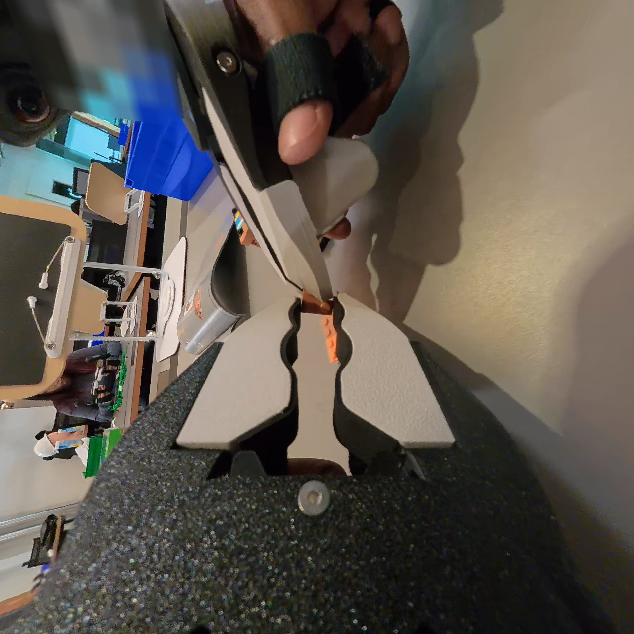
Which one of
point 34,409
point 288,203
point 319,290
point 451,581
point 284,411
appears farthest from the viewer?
point 34,409

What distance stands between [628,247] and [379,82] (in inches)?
4.28

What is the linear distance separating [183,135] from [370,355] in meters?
0.439

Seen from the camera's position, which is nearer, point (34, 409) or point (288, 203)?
point (288, 203)

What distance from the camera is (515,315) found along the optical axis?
10.9 cm

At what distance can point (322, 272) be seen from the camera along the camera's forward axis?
119 mm

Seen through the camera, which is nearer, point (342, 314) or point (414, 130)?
point (342, 314)

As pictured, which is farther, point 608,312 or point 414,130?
point 414,130

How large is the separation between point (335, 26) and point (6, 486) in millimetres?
7383

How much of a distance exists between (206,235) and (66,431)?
3.821 metres

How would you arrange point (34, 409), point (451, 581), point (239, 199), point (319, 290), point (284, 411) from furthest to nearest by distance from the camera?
point (34, 409) > point (239, 199) > point (319, 290) > point (284, 411) > point (451, 581)

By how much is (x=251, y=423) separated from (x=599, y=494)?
0.375 feet

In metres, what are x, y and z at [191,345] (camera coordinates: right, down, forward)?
(-0.156, 0.035, 0.331)

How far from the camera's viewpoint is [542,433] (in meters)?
0.098

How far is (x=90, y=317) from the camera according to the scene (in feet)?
5.140

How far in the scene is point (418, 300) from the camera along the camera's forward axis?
142mm

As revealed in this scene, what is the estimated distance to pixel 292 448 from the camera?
0.664 ft

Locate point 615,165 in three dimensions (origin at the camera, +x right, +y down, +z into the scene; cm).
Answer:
(10.4, -5.3, 9.3)

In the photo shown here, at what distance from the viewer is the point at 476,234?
12.4 centimetres

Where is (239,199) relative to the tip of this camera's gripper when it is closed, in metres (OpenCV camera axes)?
(-0.042, -0.055, 0.002)

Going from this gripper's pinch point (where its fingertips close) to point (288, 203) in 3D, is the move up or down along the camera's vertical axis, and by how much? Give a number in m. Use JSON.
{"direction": "up", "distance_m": 0.035}

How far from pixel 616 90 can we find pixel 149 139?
46.7cm

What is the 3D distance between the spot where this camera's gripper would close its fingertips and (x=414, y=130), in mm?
117

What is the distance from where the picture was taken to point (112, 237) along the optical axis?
2.160 m

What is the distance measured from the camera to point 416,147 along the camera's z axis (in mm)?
155

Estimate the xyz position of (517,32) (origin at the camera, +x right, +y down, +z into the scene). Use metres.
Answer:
(0.092, -0.130, 0.121)

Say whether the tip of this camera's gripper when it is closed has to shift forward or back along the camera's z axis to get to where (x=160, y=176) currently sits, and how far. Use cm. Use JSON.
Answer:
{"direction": "forward", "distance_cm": 30.2}
